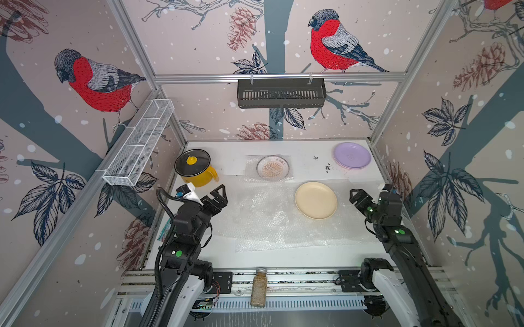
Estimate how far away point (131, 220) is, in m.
0.82
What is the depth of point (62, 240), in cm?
50.8
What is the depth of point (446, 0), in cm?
71.9
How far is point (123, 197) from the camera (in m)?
0.78
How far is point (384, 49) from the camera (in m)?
0.87
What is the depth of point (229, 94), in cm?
101.9
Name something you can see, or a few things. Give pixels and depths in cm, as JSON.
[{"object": "purple plate in bubble wrap", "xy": [350, 156], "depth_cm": 113.9}, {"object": "black hanging wire basket", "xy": [260, 95], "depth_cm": 108.0}, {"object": "white wire mesh shelf", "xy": [126, 166], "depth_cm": 71.8}, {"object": "patterned plate in bubble wrap", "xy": [268, 168], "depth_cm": 109.0}, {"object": "spice jar with granules", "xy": [258, 290], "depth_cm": 69.1}]
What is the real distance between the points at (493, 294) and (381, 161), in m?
0.71
